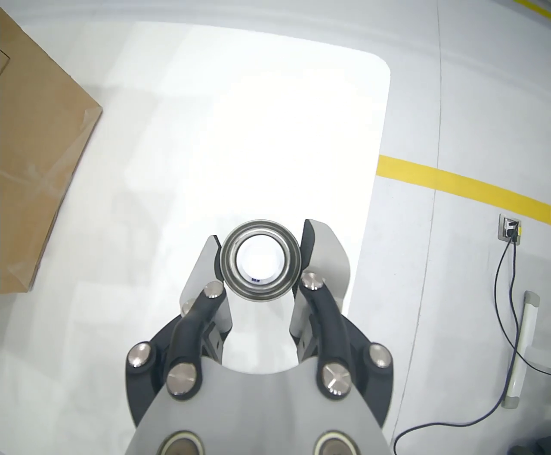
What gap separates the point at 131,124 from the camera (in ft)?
0.79

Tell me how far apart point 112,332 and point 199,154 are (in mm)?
209

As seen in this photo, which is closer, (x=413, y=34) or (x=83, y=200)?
(x=83, y=200)

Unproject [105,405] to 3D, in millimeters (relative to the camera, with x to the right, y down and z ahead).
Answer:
(-169, 179, 200)

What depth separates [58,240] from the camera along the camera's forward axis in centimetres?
22.5

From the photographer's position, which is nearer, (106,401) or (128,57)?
(106,401)

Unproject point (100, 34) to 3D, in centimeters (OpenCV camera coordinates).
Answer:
(-24.3, -27.9, 26.1)

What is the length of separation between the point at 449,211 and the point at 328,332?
3.429 ft

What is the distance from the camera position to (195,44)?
0.824 feet

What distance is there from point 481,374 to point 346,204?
3.477 ft

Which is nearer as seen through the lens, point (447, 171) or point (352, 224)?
point (352, 224)

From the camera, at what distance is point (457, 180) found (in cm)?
84.2

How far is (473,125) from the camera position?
0.89 m

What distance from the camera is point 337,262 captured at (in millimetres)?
99

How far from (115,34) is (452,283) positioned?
3.811 ft

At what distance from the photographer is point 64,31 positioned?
0.27 metres

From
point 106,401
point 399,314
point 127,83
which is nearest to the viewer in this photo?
point 106,401

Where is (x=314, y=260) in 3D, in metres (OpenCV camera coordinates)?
(0.021, 0.016, 0.099)

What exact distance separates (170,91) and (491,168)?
1271 mm

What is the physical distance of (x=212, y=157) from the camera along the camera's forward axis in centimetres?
23.1

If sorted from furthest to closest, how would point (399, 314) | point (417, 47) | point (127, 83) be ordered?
point (417, 47), point (399, 314), point (127, 83)

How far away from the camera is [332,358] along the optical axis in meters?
0.06

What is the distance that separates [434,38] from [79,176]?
1.65 m
